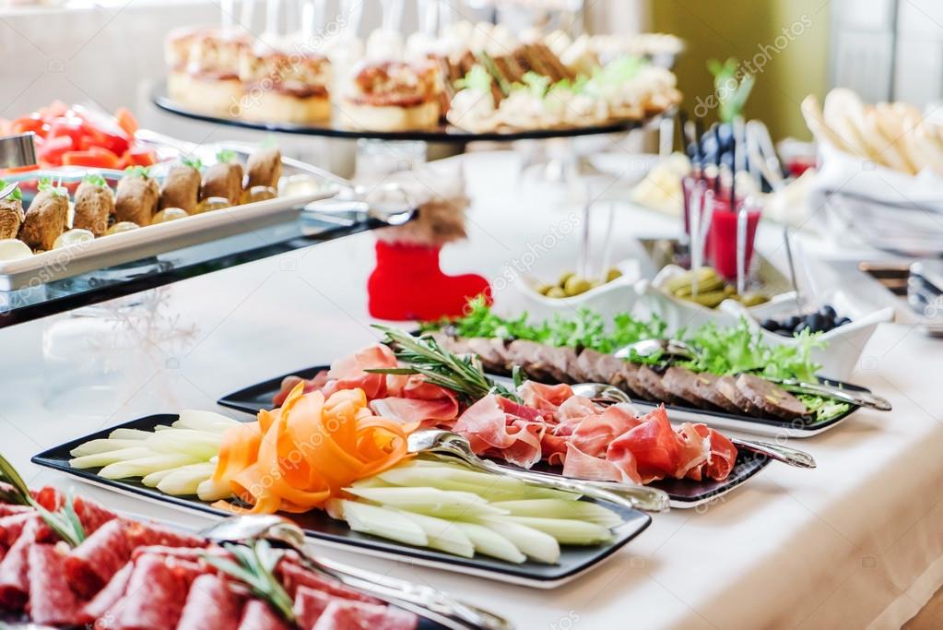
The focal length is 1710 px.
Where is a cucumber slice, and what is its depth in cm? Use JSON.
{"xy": [429, 501], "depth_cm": 94.5}
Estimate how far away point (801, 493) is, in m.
1.037
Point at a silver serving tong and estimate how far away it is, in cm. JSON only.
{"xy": [534, 478], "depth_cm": 97.5}
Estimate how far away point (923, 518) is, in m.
1.107
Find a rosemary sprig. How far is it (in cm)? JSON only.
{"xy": [441, 366], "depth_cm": 111.2}
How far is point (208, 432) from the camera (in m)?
1.042
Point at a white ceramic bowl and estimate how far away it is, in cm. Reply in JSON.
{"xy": [833, 338], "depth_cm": 122.7}
